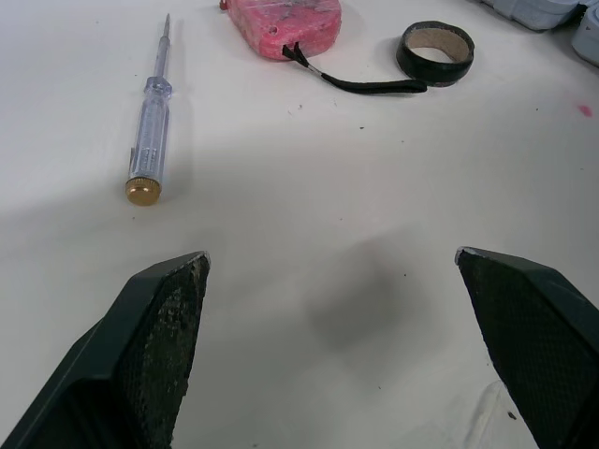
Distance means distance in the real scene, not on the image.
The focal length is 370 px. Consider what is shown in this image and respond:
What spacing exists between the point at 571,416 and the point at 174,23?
231mm

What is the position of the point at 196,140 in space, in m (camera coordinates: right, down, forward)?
(-0.046, -0.037, 0.159)

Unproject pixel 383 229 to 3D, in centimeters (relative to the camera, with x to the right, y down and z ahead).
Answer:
(3.1, 0.1, 14.2)

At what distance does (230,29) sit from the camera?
0.203m

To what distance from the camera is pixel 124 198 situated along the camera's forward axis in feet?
0.466

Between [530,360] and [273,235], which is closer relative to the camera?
[530,360]

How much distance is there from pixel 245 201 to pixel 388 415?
0.293 ft

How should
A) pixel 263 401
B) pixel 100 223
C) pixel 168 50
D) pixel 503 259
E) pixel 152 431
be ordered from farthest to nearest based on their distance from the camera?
1. pixel 168 50
2. pixel 100 223
3. pixel 263 401
4. pixel 503 259
5. pixel 152 431

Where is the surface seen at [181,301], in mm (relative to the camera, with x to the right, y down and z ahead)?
(-27, 16, 81)

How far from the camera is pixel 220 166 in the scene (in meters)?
0.153

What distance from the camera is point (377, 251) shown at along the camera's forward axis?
13.7 cm

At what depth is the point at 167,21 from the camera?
0.658ft

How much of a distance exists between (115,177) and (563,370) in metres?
0.153

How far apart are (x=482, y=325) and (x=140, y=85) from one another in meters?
0.175

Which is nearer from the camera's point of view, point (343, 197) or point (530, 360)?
point (530, 360)

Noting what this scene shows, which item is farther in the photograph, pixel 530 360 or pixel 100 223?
pixel 100 223

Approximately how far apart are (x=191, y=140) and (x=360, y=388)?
0.388ft

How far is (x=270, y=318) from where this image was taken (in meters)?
0.121

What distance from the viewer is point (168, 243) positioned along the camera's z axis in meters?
0.132

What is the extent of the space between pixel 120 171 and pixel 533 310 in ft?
0.483

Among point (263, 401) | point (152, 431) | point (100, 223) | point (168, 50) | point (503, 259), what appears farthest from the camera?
point (168, 50)

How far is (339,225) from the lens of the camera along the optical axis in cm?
14.2

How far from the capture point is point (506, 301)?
81 mm
